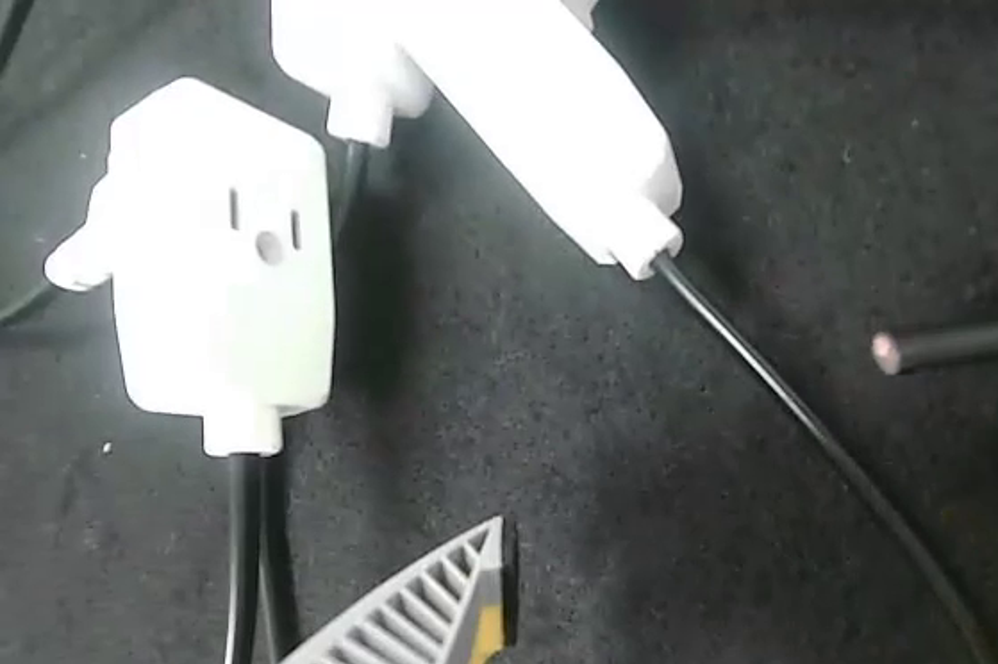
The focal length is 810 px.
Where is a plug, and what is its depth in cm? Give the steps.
Pixel: (207, 213)
Endpoints: (146, 409), (288, 125)
Size in the image = √((288 − 146)² + (409 − 125)²) = 318 px
Actual size ≈ 5.2 cm
Distance = focal length × actual size ÷ size in the image = 810 × 5.2 ÷ 318 = 13.2 cm
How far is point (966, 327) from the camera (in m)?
0.120
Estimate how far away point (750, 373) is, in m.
0.132
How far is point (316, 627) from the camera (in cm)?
15.5
